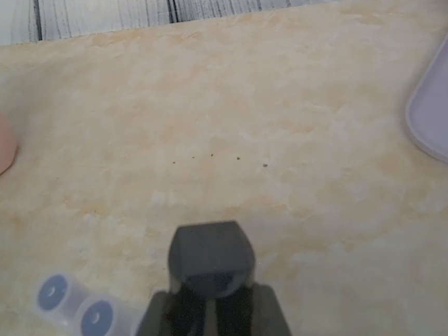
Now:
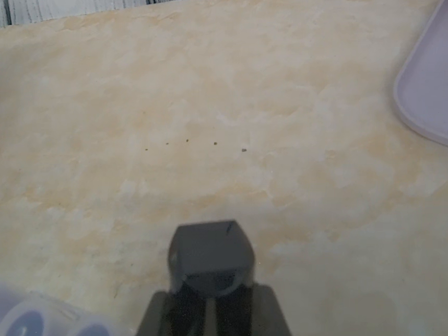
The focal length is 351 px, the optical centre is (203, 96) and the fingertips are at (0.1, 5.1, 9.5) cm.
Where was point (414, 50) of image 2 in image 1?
[426, 74]
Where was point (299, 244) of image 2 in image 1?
[317, 254]
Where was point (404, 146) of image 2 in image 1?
[415, 165]
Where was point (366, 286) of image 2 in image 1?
[378, 294]
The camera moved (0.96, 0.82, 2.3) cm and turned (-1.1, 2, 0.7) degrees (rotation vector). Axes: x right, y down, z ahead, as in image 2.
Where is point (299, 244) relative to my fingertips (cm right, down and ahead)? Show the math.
In image 1: (317, 254)
Lens distortion: small
Without the rotation = (317, 254) rotated by (1.1, -2, -0.7) degrees = (305, 243)
Parallax in x = 305 - 299 = 6 px, too small to triangulate
Depth ≈ 19.3 cm
Right of the camera ≈ 5.3 cm
Down from the camera ≈ 7.5 cm
Offset = (right, down, depth) - fingertips = (5.3, 7.5, 19.3) - (0.1, 5.1, 9.5) = (5.2, 2.4, 9.8) cm
Would closing now pinch that exact spot? no
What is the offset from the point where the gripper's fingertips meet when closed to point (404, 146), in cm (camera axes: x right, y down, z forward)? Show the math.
In image 1: (415, 165)
Lens distortion: small
Without the rotation = (415, 165) rotated by (1.1, -2, -0.7) degrees = (399, 154)
Parallax in y = 154 - 146 = 8 px, too small to triangulate
Depth ≈ 21.4 cm
Right of the camera ≈ 12.3 cm
Down from the camera ≈ 2.8 cm
Offset = (right, down, depth) - fingertips = (12.3, 2.8, 21.4) - (0.1, 5.1, 9.5) = (12.2, -2.3, 11.9) cm
Would closing now pinch that exact spot? no
